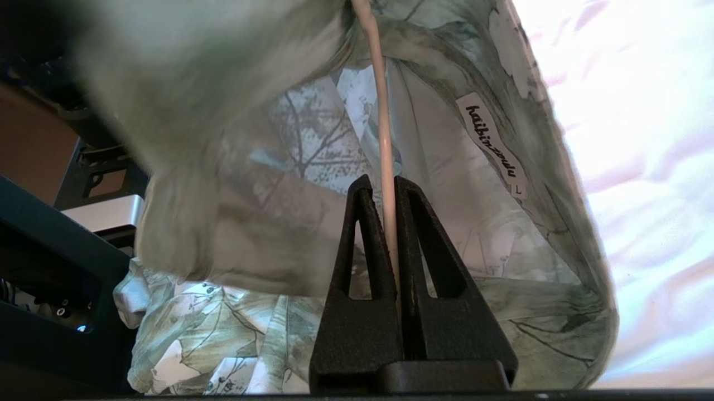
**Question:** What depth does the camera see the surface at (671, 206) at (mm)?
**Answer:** Around 228 mm.

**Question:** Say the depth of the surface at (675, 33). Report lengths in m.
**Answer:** 0.288 m or so.

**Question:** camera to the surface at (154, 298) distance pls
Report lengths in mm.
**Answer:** The depth is 391 mm.

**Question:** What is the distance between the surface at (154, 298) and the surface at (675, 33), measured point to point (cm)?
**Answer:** About 54.7 cm, straight-line.

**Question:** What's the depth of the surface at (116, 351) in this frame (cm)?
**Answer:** Estimated at 38.9 cm.

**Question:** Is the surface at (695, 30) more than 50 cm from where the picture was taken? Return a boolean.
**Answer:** false

